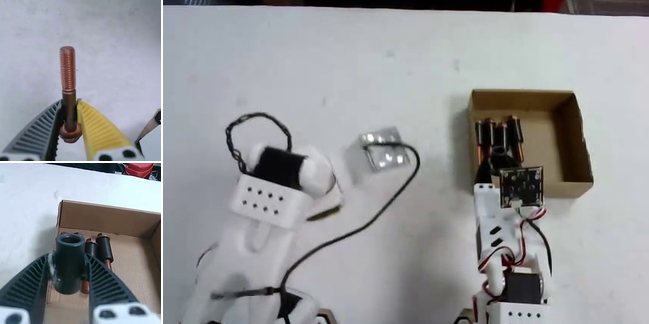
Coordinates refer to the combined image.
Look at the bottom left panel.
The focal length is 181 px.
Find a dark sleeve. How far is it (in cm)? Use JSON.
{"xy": [69, 247], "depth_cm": 11.1}
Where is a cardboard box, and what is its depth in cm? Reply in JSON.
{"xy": [111, 217], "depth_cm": 27.6}
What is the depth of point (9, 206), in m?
0.311
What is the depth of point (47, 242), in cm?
26.6
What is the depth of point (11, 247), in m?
0.251
